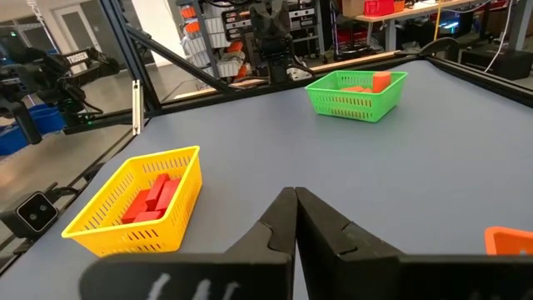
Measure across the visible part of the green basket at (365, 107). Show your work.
Physical size ≈ 16.0 cm
Edges: (308, 95), (400, 97)
Apparent size = sqrt((400 - 308)^2 + (97 - 95)^2) = 92 px
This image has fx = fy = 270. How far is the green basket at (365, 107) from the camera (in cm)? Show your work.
Distance from the camera = focal length * physical size / apparent size = 270 * 16.0 / 92 = 47.0 cm
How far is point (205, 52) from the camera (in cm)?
268.1
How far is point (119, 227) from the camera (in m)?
0.253
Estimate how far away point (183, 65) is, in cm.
67.6
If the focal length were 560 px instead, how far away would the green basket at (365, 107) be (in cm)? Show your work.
Distance from the camera = focal length * physical size / apparent size = 560 * 16.0 / 92 = 97.4 cm
